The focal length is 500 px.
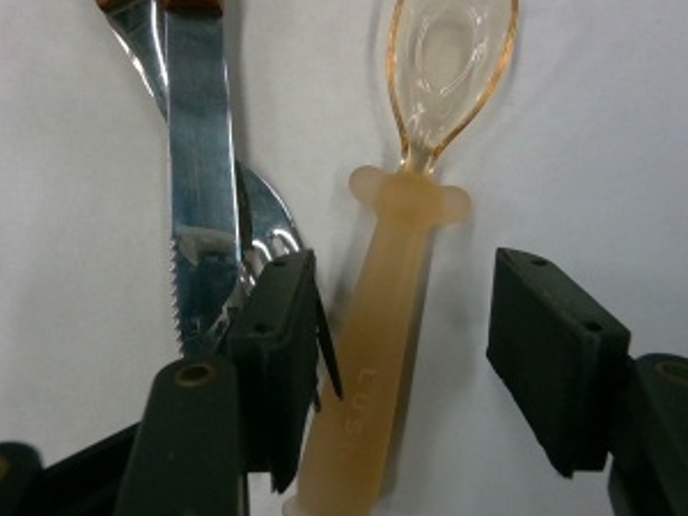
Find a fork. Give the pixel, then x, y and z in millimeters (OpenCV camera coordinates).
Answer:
[262, 225], at (-20, -8, 121)

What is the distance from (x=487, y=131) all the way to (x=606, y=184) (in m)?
0.031

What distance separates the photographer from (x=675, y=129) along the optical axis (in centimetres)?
11.3

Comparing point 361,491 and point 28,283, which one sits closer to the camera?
point 361,491

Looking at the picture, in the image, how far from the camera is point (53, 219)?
129 mm

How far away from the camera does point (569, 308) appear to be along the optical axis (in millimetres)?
70

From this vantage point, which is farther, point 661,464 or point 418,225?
point 418,225

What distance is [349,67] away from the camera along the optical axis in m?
0.122

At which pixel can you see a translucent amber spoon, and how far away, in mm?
[372,368], 93 mm

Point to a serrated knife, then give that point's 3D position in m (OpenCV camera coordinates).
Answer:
(200, 175), at (-0.033, -0.019, 0.114)

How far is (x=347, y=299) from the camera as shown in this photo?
0.392 ft

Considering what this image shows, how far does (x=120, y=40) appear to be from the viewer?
0.122 meters

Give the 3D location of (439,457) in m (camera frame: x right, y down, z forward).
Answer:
(0.023, 0.047, 0.116)

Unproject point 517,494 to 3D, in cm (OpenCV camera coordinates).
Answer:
(4.0, 5.5, 11.4)

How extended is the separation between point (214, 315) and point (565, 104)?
9.3 centimetres

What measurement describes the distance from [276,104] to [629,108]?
85 mm

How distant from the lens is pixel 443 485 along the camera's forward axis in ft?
0.381

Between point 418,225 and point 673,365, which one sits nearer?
point 673,365

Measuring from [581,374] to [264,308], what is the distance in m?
0.046

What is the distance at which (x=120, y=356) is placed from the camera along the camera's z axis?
126mm
